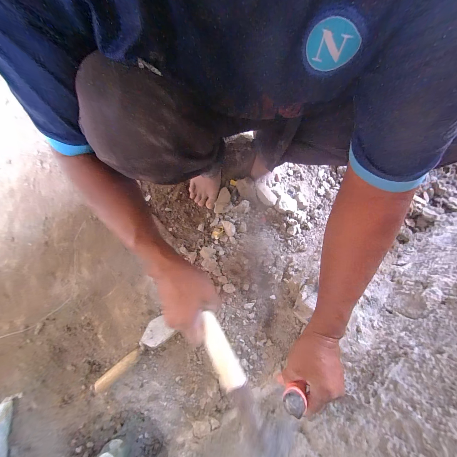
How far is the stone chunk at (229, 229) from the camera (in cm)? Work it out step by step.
Opposite edges: (224, 220), (232, 236)
Actual span ≈ 5.7 cm
Span in the image = √((232 − 224)² + (236 − 220)²) = 18 px
Focal length ≈ 200 px
Distance = focal length × actual span ÷ span in the image = 200 × 5.7 ÷ 18 = 63.3 cm
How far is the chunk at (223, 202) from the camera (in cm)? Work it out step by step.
Opposite edges: (225, 187), (221, 213)
Actual span ≈ 8.7 cm
Span in the image = √((225 − 221)² + (213 − 187)²) = 26 px
Distance = focal length × actual span ÷ span in the image = 200 × 8.7 ÷ 26 = 66.9 cm
